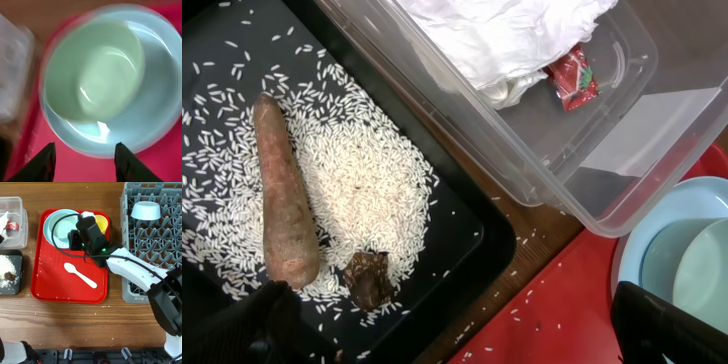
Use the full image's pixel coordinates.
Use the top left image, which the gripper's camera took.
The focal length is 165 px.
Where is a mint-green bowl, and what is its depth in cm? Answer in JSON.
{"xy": [92, 70], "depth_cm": 22.5}
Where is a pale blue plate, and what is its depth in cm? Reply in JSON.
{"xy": [168, 101], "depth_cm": 16.0}
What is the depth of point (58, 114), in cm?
18.3
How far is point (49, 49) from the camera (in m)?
0.282
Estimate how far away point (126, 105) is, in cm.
18.2
